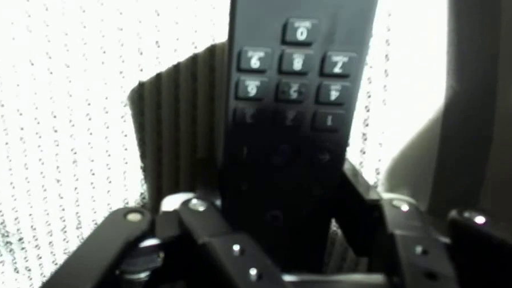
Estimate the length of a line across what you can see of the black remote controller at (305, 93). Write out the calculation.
Physical size ≈ 4.4 cm
Opposite edges: (222, 85), (356, 99)
Size in pixels = √((356 - 222)² + (99 - 85)²) = 135 px
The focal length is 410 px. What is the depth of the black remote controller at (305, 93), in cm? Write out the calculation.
Depth = focal length · physical size / size in pixels = 410 · 4.4 / 135 = 13.4 cm
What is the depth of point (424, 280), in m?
0.087
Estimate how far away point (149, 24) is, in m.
0.167
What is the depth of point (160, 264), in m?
0.117
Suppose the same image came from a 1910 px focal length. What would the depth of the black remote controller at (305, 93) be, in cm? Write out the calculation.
Depth = focal length · physical size / size in pixels = 1910 · 4.4 / 135 = 62.3 cm
